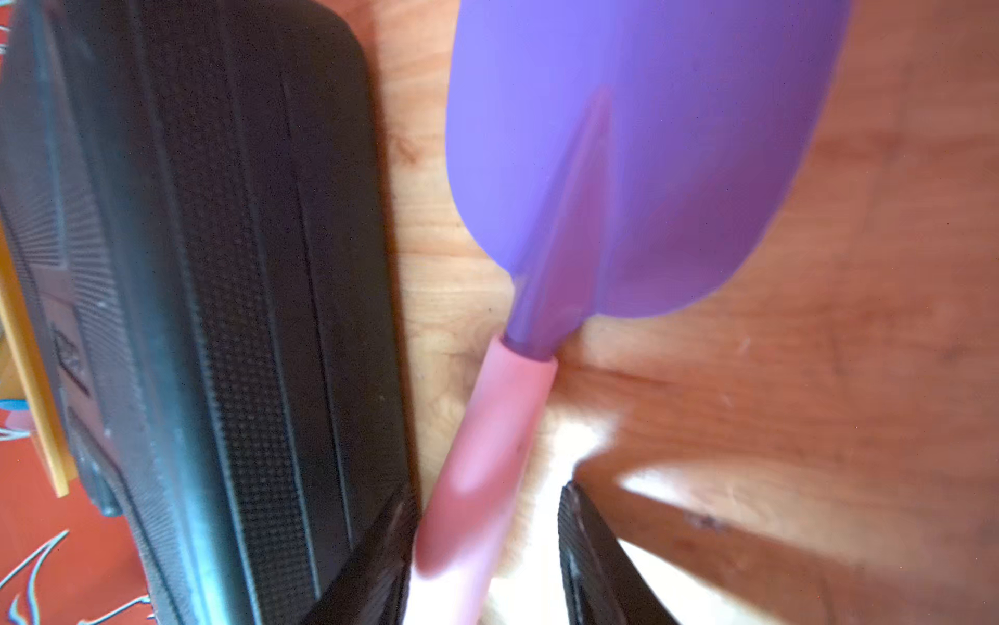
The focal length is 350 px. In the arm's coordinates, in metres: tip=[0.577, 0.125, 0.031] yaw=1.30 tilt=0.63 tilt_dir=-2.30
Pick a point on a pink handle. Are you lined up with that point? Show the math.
Pink handle: pixel (473, 498)
Going straight down, the gripper lands at: (491, 504)
Gap right in the image: about 0.003 m
Gap up in the image: about 0.011 m
Image right, in the arm's axes = (cos(yaw), sin(yaw)) = (cos(1.30), sin(1.30)) = (0.267, 0.964)
Image up, in the arm's axes = (-sin(yaw), cos(yaw)) = (-0.964, 0.267)
Move = gap right * image right + gap up * image up = 0.003 * (0.267, 0.964) + 0.011 * (-0.964, 0.267) = (-0.010, 0.006) m
Goal = tip + move = (0.577, 0.125) + (-0.010, 0.006) = (0.567, 0.131) m
Distance to move = sqrt((-0.010)^2 + 0.006^2) = 0.012 m
Lined up (within 0.02 m)? 0.012 < 0.02, so yes
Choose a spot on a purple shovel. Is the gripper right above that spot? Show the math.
Purple shovel: pixel (632, 115)
Going straight down, the gripper lands at: (491, 504)
Gap right in the image: about 0.029 m
Gap up in the image: about 0.088 m
Image right, in the arm's axes = (cos(yaw), sin(yaw)) = (cos(1.30), sin(1.30)) = (0.267, 0.964)
Image up, in the arm's axes = (-sin(yaw), cos(yaw)) = (-0.964, 0.267)
Move = gap right * image right + gap up * image up = 0.029 * (0.267, 0.964) + 0.088 * (-0.964, 0.267) = (-0.077, 0.051) m
Goal = tip + move = (0.577, 0.125) + (-0.077, 0.051) = (0.500, 0.176) m
Distance to move = sqrt((-0.077)^2 + 0.051^2) = 0.092 m
Lined up (within 0.02 m)? 0.092 >= 0.02, so no
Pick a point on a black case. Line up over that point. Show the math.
Black case: pixel (192, 213)
Going straight down, the gripper lands at: (491, 504)
Gap right in the image: about -0.050 m
Gap up in the image: about 0.071 m
Image right, in the arm's axes = (cos(yaw), sin(yaw)) = (cos(1.30), sin(1.30)) = (0.267, 0.964)
Image up, in the arm's axes = (-sin(yaw), cos(yaw)) = (-0.964, 0.267)
Move = gap right * image right + gap up * image up = -0.050 * (0.267, 0.964) + 0.071 * (-0.964, 0.267) = (-0.082, -0.029) m
Goal = tip + move = (0.577, 0.125) + (-0.082, -0.029) = (0.495, 0.096) m
Distance to move = sqrt((-0.082)^2 + (-0.029)^2) = 0.087 m
Already lined up (within 0.02 m)? 0.087 >= 0.02, so no
